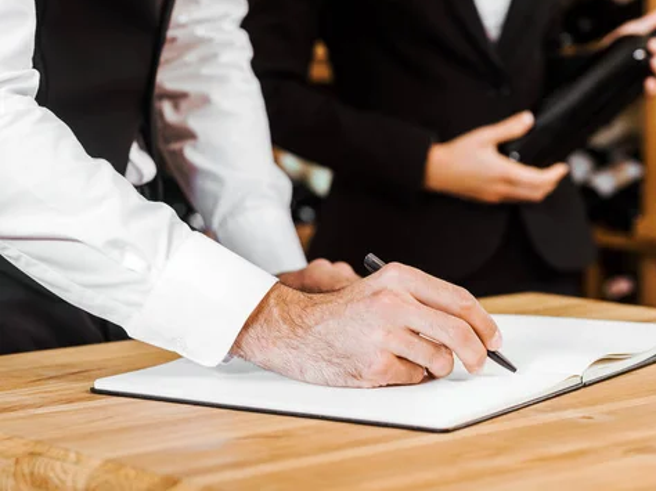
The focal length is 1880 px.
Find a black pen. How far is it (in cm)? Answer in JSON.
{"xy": [490, 354], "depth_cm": 131.8}
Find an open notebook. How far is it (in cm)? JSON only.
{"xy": [425, 403], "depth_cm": 124.2}
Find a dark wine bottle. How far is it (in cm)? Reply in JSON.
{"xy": [599, 89], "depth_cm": 204.9}
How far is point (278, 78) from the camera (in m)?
2.103
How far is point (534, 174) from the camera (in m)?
2.033
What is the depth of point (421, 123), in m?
2.132
